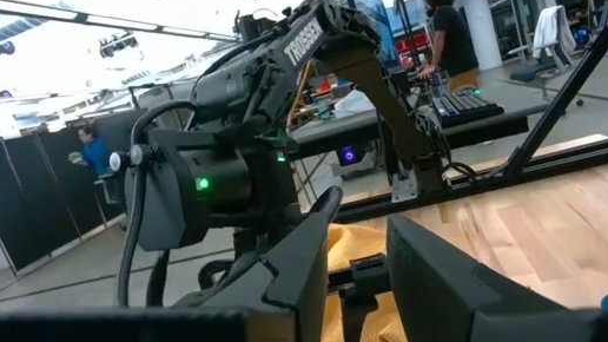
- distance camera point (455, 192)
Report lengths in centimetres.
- approx. 75.2 centimetres
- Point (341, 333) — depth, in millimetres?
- approx. 434 millimetres
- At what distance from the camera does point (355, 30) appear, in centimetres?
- approx. 49.2 centimetres
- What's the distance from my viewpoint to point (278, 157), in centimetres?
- approx. 29.6 centimetres
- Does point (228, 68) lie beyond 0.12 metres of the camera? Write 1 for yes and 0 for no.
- 1
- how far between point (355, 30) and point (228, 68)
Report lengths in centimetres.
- approx. 24.9 centimetres
